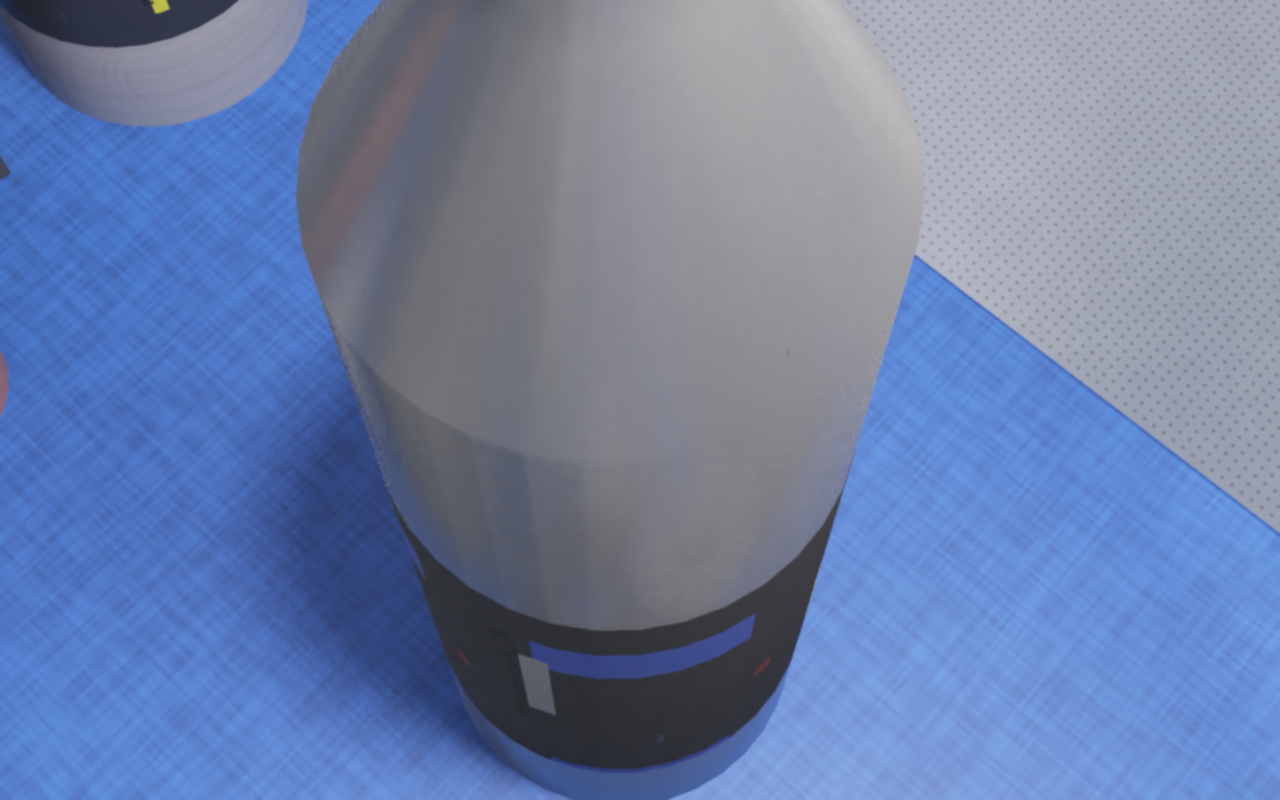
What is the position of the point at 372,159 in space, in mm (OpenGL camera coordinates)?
(-34, 30, -226)

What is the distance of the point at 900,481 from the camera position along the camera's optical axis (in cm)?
48.2

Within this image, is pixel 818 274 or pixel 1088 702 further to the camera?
pixel 1088 702

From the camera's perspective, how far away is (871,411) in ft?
1.61

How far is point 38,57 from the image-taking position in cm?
50.8

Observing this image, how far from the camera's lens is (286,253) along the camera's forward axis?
0.51 m

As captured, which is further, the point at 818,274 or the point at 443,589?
the point at 443,589

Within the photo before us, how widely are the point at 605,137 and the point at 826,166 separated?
33 mm

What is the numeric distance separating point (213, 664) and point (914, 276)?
8.61 inches

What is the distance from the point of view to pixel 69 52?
1.622 ft

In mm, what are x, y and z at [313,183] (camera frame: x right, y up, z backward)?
(-44, 29, -243)

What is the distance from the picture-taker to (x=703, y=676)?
34.5 cm

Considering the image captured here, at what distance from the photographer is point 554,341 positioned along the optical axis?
22.2 centimetres

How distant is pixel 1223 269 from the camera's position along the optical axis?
1417 millimetres

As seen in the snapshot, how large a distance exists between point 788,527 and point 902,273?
59 mm

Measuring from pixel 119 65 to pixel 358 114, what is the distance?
294mm

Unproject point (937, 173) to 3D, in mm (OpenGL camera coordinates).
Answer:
(241, 184, -1452)

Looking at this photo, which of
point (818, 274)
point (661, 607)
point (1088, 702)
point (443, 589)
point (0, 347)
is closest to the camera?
point (818, 274)

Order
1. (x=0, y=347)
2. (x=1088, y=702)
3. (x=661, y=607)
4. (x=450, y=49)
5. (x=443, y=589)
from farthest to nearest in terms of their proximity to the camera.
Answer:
(x=0, y=347) → (x=1088, y=702) → (x=443, y=589) → (x=661, y=607) → (x=450, y=49)

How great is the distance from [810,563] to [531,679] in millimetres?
60

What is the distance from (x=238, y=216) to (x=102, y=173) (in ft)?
0.14

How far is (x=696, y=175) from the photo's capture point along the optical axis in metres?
0.21

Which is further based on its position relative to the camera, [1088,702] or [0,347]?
[0,347]
